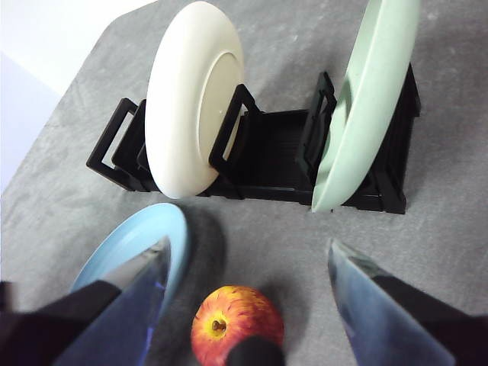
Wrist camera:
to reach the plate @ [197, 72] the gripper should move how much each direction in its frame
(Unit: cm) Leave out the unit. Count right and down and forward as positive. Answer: (-4.5, -5.3, 19.7)
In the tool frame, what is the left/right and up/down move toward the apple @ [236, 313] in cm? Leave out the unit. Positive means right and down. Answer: (-1.1, 12.0)
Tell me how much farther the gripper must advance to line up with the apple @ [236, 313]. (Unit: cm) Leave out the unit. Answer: 10.9
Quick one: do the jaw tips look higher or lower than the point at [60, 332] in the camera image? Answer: higher
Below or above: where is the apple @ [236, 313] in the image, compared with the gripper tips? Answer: below
